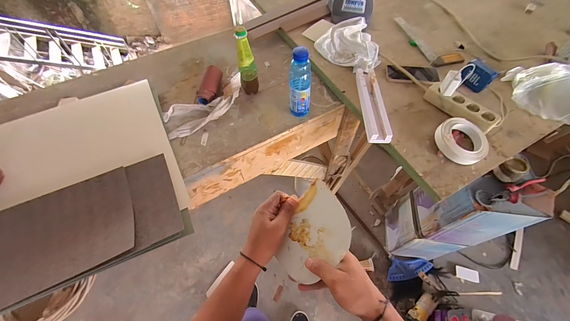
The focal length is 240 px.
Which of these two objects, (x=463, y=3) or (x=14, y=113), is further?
(x=463, y=3)

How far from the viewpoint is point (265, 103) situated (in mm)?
822

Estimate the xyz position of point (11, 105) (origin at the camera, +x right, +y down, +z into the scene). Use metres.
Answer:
(-0.911, -0.182, 0.812)

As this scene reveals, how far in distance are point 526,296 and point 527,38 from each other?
4.102ft

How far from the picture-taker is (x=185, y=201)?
628mm

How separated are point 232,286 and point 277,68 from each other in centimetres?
78.5

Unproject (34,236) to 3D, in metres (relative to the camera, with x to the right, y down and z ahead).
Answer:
(-0.578, 0.175, 0.564)

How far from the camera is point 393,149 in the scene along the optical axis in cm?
68.5

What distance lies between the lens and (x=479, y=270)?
130.0 centimetres

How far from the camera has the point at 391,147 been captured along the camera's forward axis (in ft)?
2.256

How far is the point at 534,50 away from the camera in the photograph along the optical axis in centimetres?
90.2

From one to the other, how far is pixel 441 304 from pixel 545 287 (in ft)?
1.999

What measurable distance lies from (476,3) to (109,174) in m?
1.564

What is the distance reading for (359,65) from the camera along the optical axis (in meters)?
0.835

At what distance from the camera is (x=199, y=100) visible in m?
0.806

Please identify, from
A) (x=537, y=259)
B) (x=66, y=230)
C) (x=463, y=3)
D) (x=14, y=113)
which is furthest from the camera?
(x=537, y=259)

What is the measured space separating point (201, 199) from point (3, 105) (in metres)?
0.730

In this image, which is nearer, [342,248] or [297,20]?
[342,248]

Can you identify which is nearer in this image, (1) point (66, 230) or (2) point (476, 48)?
(1) point (66, 230)

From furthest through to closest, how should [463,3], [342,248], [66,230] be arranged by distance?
[463,3]
[66,230]
[342,248]

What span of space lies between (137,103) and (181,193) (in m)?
0.406

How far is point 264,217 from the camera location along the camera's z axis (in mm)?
398

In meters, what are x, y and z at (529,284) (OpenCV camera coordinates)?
(1.285, 0.649, 1.282)
